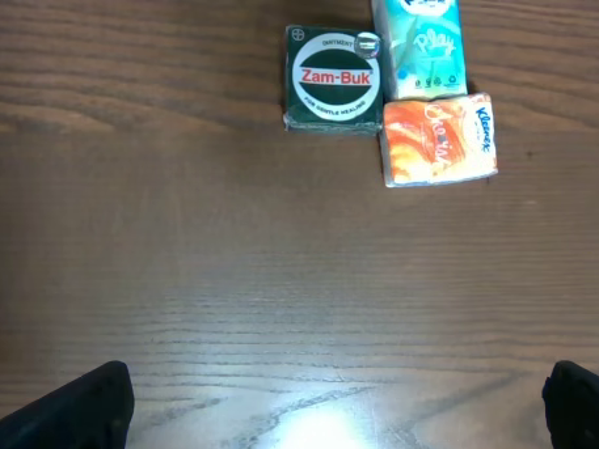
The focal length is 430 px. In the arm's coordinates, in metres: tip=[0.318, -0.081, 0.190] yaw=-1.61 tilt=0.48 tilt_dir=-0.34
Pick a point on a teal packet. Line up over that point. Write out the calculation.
Teal packet: at (418, 46)
Spot straight below the gripper: (290, 285)
Error right in the picture ~ 0.076 m
Error up in the picture ~ 0.154 m
Picture right, in the arm's axes = (cos(yaw), sin(yaw)) = (cos(-1.61), sin(-1.61)) = (-0.039, -0.999)
Picture up, in the arm's axes = (-sin(yaw), cos(yaw)) = (0.999, -0.039)
Move = error right * picture right + error up * picture up = 0.076 * (-0.039, -0.999) + 0.154 * (0.999, -0.039) = (0.151, -0.082) m
New position = tip + move = (0.318, -0.081) + (0.151, -0.082) = (0.469, -0.163) m
Length of the move = sqrt(0.151**2 + (-0.082)**2) = 0.172 m
Lined up already (within 0.02 m)? 0.172 >= 0.02, so no
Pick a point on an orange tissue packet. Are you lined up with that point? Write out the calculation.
Orange tissue packet: at (438, 136)
Spot straight below the gripper: (290, 285)
Error right in the picture ~ 0.091 m
Error up in the picture ~ 0.099 m
Picture right, in the arm's axes = (cos(yaw), sin(yaw)) = (cos(-1.61), sin(-1.61)) = (-0.039, -0.999)
Picture up, in the arm's axes = (-sin(yaw), cos(yaw)) = (0.999, -0.039)
Move = error right * picture right + error up * picture up = 0.091 * (-0.039, -0.999) + 0.099 * (0.999, -0.039) = (0.095, -0.095) m
New position = tip + move = (0.318, -0.081) + (0.095, -0.095) = (0.413, -0.176) m
Length of the move = sqrt(0.095**2 + (-0.095)**2) = 0.134 m
Lined up (within 0.02 m)? 0.134 >= 0.02, so no
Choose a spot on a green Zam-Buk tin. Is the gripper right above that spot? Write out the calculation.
Green Zam-Buk tin: at (333, 81)
Spot straight below the gripper: (290, 285)
Error right in the picture ~ 0.024 m
Error up in the picture ~ 0.132 m
Picture right, in the arm's axes = (cos(yaw), sin(yaw)) = (cos(-1.61), sin(-1.61)) = (-0.039, -0.999)
Picture up, in the arm's axes = (-sin(yaw), cos(yaw)) = (0.999, -0.039)
Move = error right * picture right + error up * picture up = 0.024 * (-0.039, -0.999) + 0.132 * (0.999, -0.039) = (0.131, -0.029) m
New position = tip + move = (0.318, -0.081) + (0.131, -0.029) = (0.449, -0.110) m
Length of the move = sqrt(0.131**2 + (-0.029)**2) = 0.134 m
Lined up (within 0.02 m)? 0.134 >= 0.02, so no
